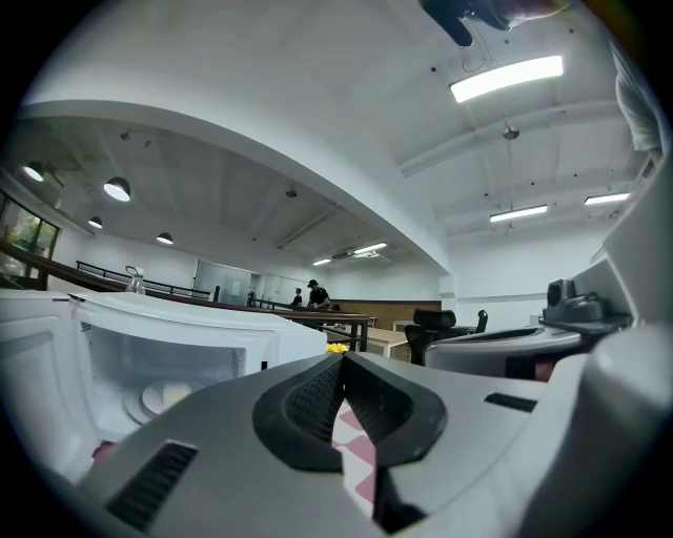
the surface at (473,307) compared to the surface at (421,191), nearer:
the surface at (421,191)
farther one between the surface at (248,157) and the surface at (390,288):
the surface at (390,288)
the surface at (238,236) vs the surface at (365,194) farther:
the surface at (238,236)
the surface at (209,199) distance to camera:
9.8ft
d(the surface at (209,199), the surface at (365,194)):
12.2ft
